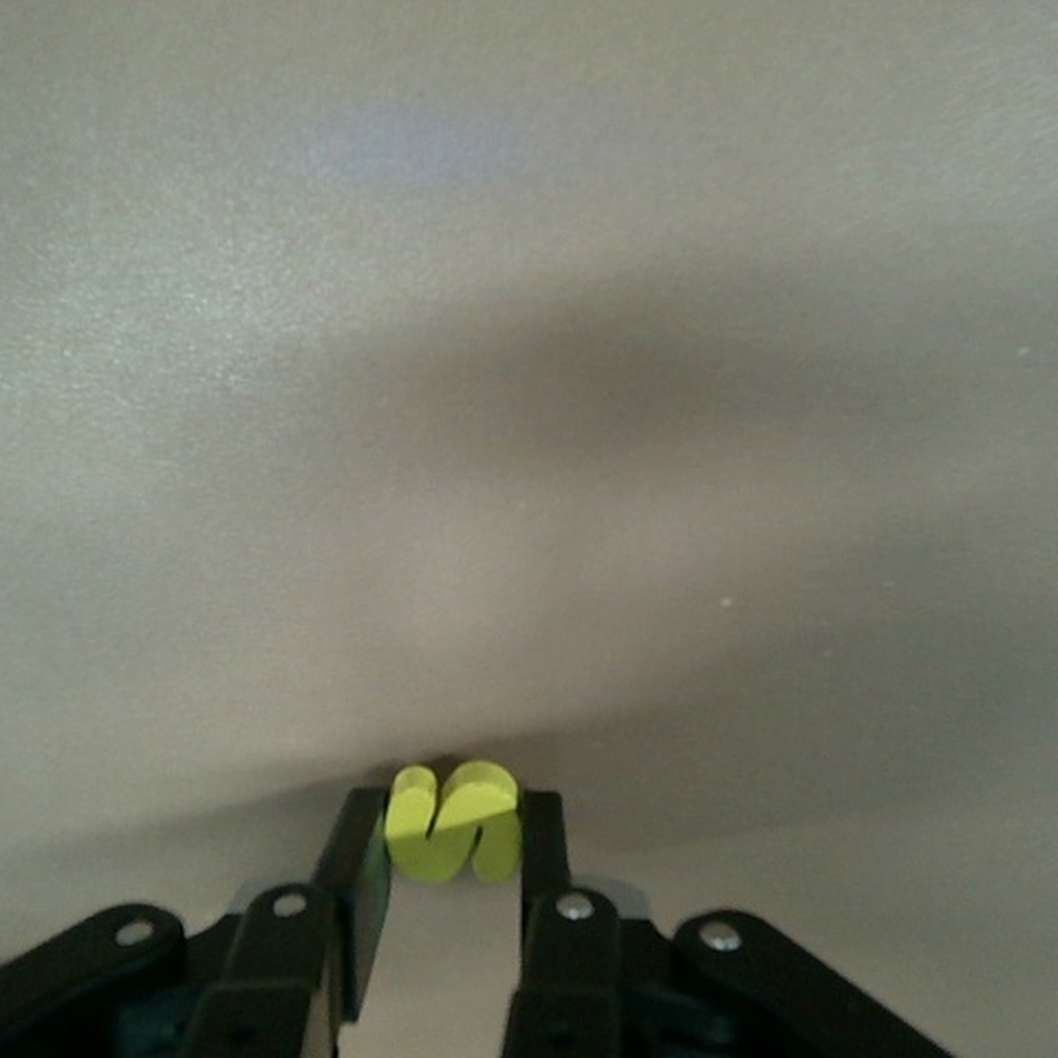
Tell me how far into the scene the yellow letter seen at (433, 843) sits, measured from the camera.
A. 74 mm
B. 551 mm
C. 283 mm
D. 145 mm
D
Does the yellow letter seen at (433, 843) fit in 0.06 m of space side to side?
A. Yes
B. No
A
